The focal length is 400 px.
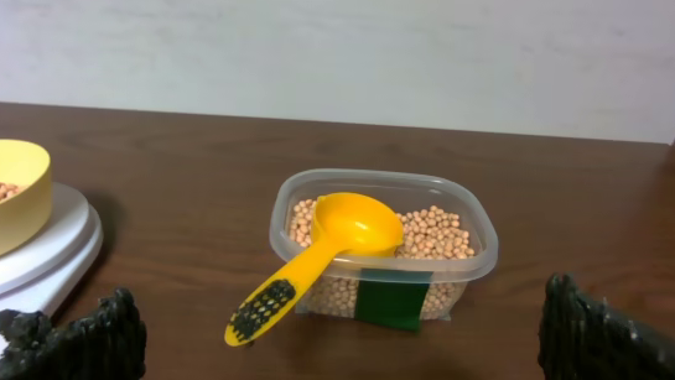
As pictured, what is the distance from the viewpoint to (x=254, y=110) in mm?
601

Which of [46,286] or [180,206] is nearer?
[46,286]

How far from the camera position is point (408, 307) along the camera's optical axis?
28.3cm

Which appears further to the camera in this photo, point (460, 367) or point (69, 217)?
point (69, 217)

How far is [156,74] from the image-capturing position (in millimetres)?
569

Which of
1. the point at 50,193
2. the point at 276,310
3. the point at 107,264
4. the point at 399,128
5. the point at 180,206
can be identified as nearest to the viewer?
the point at 276,310

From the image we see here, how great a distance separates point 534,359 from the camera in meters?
0.285

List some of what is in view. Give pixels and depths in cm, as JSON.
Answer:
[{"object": "scale", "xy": [14, 272], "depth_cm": 26.7}, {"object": "yellow scoop", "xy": [325, 249], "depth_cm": 24.7}]

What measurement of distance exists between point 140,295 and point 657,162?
68.3 cm

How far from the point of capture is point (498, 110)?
2.001ft

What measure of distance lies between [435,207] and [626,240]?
9.04 inches

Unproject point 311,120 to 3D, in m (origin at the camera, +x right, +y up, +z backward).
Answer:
(-0.040, 0.106, -0.611)

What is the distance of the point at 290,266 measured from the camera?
0.230 meters

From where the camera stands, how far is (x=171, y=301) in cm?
30.4

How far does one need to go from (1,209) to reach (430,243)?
0.296 meters

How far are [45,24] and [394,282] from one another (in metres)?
0.582

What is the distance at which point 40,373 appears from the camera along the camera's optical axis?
6.7 cm

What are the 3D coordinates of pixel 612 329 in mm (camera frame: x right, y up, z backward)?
(48, -24, -70)
